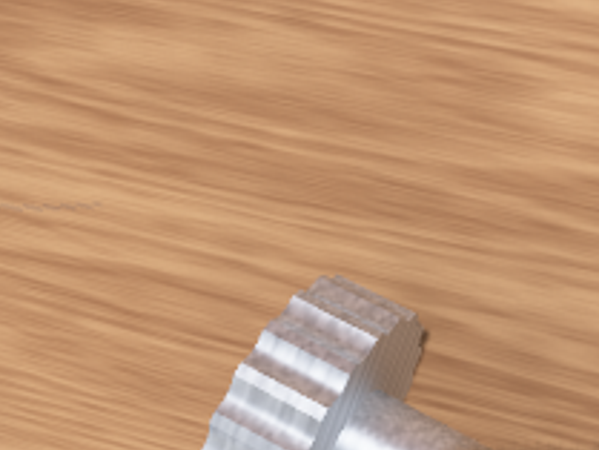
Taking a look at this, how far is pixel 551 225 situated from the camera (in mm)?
173

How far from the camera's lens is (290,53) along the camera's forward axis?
18.7 centimetres

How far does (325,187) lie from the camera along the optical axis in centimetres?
18.8

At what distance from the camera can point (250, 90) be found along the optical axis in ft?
0.626
